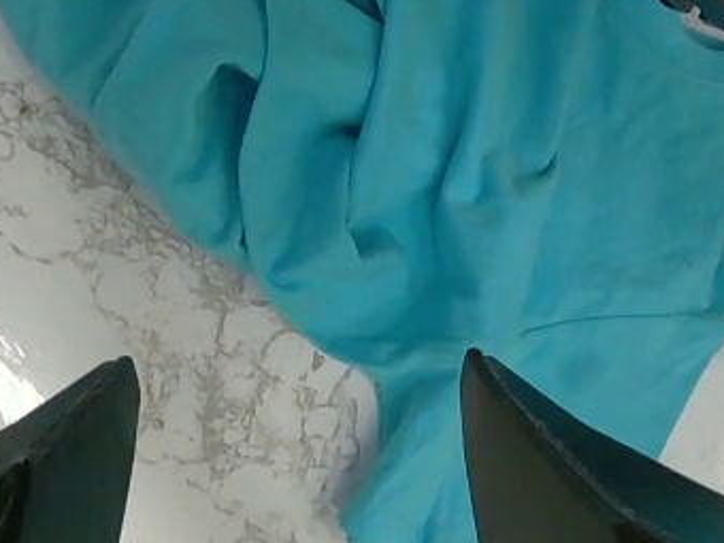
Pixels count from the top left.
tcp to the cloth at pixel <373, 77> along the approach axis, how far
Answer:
around 18.6 centimetres
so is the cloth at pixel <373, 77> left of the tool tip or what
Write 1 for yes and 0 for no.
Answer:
0
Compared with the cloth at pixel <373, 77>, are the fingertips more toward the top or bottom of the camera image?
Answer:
bottom
